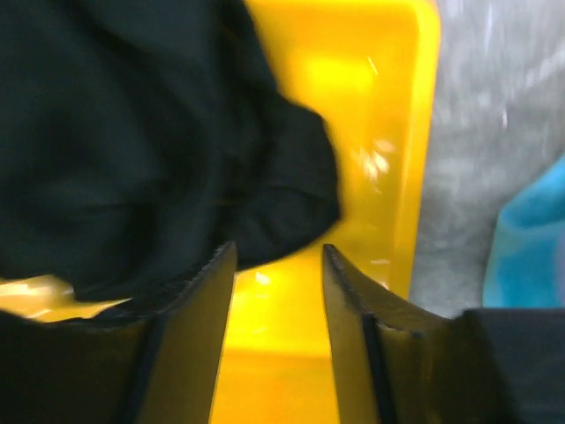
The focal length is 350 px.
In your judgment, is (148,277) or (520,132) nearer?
(148,277)

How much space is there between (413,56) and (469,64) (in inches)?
3.39

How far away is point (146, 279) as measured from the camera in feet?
0.584

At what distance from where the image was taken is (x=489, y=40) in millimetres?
233

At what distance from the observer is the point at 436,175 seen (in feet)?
0.787

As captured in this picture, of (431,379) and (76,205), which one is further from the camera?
(76,205)

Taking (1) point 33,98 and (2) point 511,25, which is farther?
(2) point 511,25

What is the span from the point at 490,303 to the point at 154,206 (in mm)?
231

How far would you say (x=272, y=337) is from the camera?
0.243 metres

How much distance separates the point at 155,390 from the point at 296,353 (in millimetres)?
191

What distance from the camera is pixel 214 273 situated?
113 millimetres

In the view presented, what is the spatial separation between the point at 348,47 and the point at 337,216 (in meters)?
0.104

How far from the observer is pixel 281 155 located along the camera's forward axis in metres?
0.189

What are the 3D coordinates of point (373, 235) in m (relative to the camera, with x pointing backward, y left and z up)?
(-0.211, -0.051, -0.016)

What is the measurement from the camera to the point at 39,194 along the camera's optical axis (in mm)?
165

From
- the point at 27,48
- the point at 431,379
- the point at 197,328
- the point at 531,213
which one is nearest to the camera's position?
the point at 431,379

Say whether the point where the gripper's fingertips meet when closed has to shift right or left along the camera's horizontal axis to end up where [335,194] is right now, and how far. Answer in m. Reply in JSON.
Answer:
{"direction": "right", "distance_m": 0.033}

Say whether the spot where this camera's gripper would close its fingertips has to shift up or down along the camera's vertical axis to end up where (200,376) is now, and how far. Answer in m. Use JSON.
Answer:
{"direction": "down", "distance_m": 0.029}

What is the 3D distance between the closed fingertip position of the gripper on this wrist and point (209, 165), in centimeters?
6.0

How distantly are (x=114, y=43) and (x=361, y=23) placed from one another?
4.85 inches

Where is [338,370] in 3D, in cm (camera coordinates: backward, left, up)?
(-10.5, -1.5, -4.9)

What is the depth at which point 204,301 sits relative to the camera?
0.101 m

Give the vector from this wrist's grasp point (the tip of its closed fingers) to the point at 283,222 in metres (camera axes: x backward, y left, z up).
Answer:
(-0.050, -0.002, 0.011)

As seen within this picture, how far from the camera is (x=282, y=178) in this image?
19.1 centimetres

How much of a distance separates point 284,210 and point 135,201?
0.078 metres

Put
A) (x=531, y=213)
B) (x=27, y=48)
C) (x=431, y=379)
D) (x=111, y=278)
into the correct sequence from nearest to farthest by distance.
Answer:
1. (x=431, y=379)
2. (x=27, y=48)
3. (x=111, y=278)
4. (x=531, y=213)

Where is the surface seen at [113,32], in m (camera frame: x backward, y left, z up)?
(-0.157, 0.081, 0.081)
